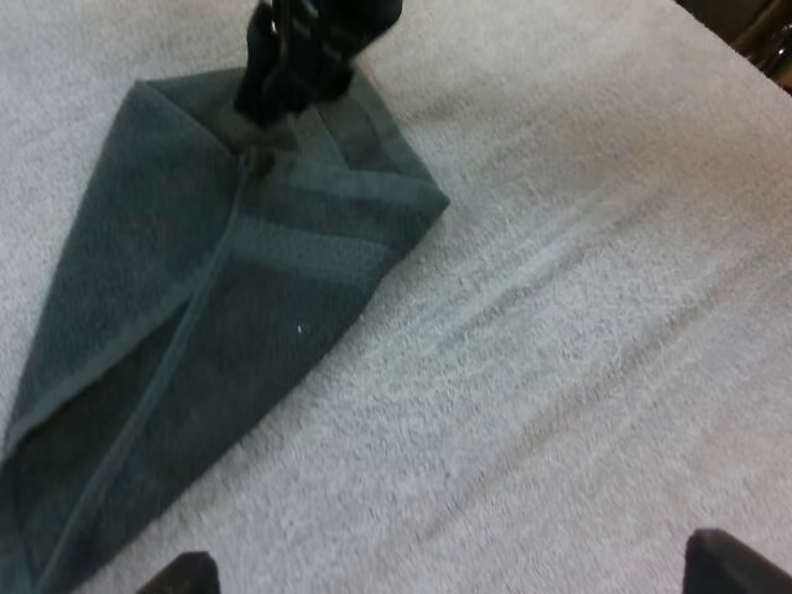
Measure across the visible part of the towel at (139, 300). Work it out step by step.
Actual size ≈ 12.8 cm
Endpoints: (67, 242), (271, 406)
Size in pixels = √((271 - 67)² + (406 - 242)²) = 262 px
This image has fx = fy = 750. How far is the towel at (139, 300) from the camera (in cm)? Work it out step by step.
Depth = focal length · actual size / size in pixels = 750 · 12.8 / 262 = 36.6 cm
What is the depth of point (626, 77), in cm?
51.7
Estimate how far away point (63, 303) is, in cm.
35.3
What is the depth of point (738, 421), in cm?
41.2
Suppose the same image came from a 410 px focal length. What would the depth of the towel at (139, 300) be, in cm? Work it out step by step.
Depth = focal length · actual size / size in pixels = 410 · 12.8 / 262 = 20.0 cm
